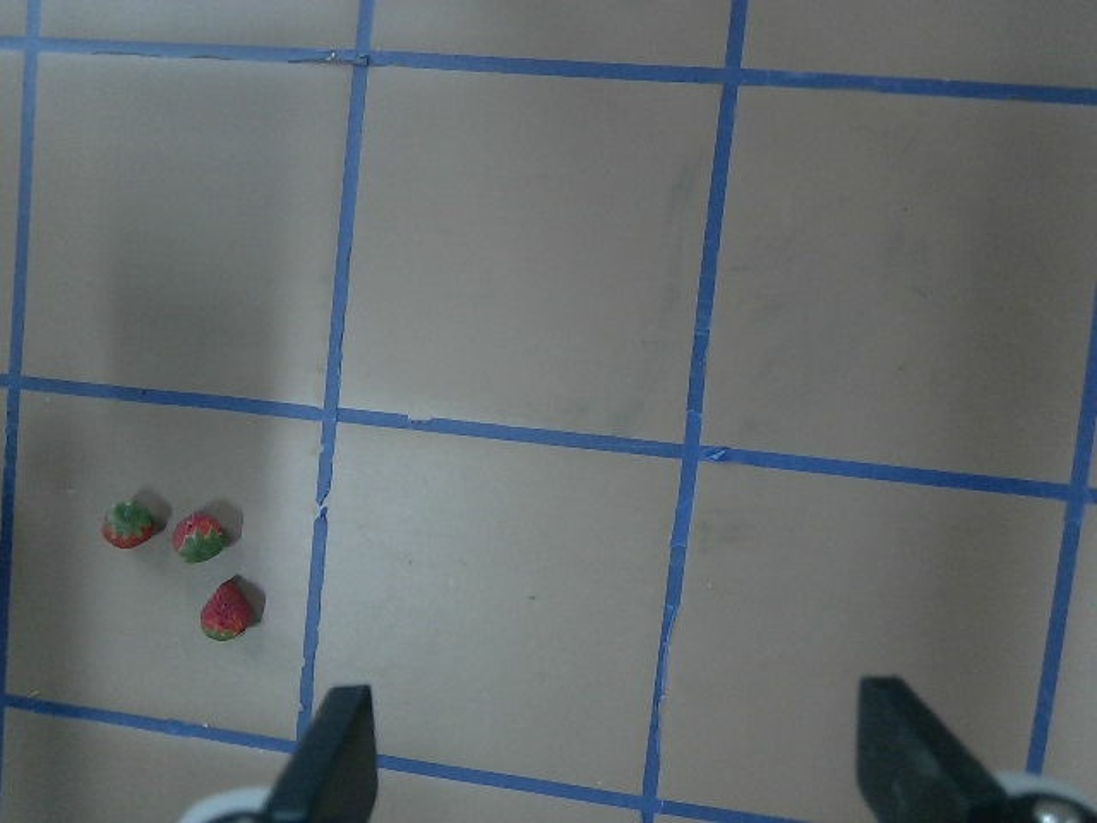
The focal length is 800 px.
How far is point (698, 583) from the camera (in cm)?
52.1
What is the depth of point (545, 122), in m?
0.513
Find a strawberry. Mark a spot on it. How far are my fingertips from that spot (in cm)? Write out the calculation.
Where the fingertips would meet: pixel (611, 700), depth ≈ 16.0 cm
Strawberry: pixel (227, 612), depth ≈ 54.1 cm
Forward = object depth - fingertip depth = 54.1 - 16.0 = 38.1 cm
Right of the fingertips ≈ -23.3 cm
Down from the fingertips ≈ 7.8 cm
Total distance = sqrt(forward^2 + right^2 + down^2) = sqrt(38.1^2 + (-23.3)^2 + 7.8^2) = 45.3 cm
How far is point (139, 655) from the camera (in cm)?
57.3
